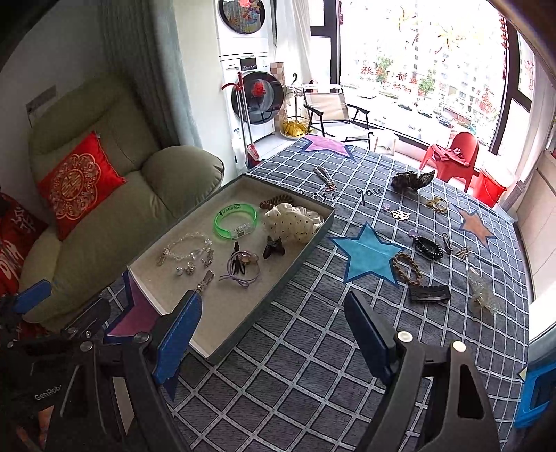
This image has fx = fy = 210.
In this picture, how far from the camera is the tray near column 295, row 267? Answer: roughly 29.0 centimeters
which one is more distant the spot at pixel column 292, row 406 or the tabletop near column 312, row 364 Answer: the tabletop near column 312, row 364
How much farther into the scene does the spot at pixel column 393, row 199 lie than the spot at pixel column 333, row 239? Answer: roughly 6.4 centimeters
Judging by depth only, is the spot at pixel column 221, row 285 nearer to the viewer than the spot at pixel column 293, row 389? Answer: no
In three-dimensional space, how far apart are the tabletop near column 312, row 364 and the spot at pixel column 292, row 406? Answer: roughly 5.7 centimeters
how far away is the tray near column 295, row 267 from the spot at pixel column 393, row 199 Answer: roughly 28.5 centimeters
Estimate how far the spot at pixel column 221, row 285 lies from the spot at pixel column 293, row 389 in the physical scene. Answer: roughly 17.1 centimeters
